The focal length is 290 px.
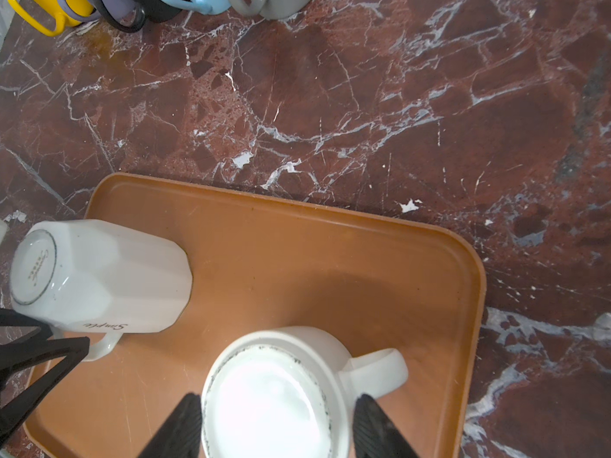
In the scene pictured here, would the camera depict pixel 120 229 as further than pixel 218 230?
No

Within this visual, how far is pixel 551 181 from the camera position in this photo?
21.8 centimetres

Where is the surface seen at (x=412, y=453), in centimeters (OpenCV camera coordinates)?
(2.5, 4.9, 7.0)

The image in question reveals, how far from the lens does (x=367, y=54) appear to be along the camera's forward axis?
0.914 ft

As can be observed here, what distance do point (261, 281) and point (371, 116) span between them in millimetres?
163

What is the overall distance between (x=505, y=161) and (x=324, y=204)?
5.17 inches

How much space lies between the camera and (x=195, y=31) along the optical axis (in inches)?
13.67

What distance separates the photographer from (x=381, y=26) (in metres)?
0.28

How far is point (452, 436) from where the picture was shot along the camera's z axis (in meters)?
0.19

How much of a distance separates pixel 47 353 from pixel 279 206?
7.65 inches

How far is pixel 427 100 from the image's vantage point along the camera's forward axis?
0.25 m

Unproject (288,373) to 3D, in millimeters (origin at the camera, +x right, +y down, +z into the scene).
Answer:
(-9, 68, 144)

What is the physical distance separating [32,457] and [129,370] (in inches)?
5.91

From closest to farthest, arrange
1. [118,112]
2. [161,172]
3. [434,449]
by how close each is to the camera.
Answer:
1. [434,449]
2. [161,172]
3. [118,112]

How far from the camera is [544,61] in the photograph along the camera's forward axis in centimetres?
23.9

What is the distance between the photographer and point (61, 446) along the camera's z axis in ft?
0.83

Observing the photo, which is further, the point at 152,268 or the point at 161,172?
the point at 161,172
